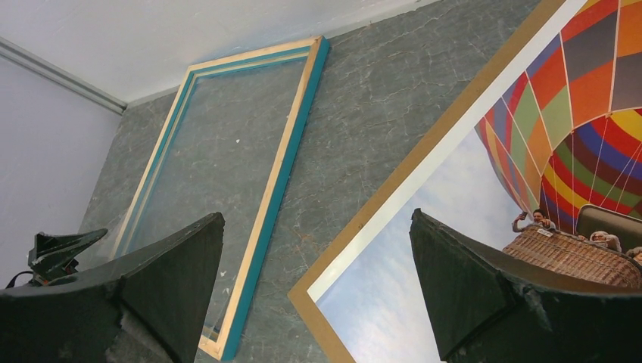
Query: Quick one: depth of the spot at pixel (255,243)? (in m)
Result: 0.39 metres
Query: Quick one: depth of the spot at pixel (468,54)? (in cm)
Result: 35 centimetres
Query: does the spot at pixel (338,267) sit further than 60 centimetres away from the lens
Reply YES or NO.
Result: NO
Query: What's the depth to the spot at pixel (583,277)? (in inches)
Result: 9 inches
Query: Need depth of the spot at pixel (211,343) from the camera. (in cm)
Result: 38 centimetres
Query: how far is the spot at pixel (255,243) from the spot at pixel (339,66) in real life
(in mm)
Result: 260 millimetres
